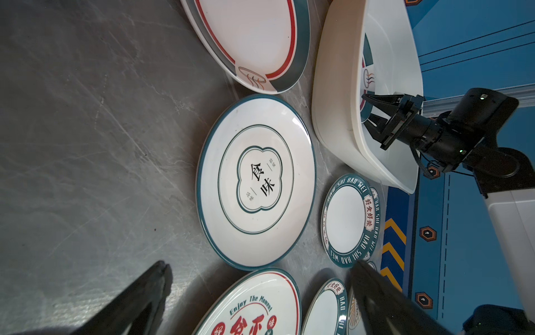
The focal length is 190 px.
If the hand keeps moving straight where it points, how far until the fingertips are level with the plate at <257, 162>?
about 0.162m
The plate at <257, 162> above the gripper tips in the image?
yes
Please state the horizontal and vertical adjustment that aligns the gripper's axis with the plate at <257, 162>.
0.002m left, then 0.021m down
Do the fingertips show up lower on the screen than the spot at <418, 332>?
no
